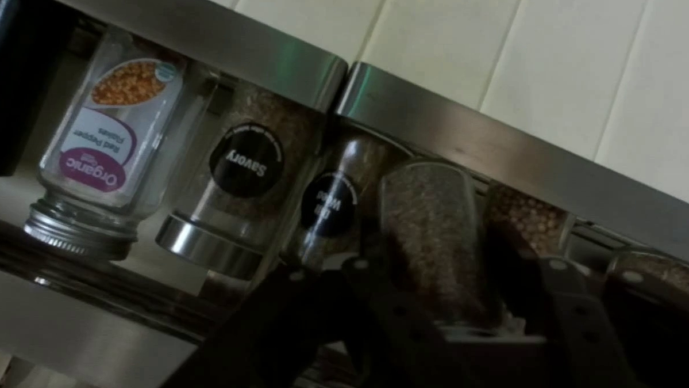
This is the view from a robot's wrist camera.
depth diff the point at (174, 122) - the point at (537, 261) (metres): 0.063
depth diff the point at (517, 93) - the point at (437, 134) (metres): 0.100
the point at (171, 228) depth value (metres): 0.172
the point at (110, 72) z-depth (metres): 0.181
Euclidean distance the point at (110, 72) to the point at (174, 122) (metres): 0.032
camera depth of the point at (152, 131) (metres): 0.183
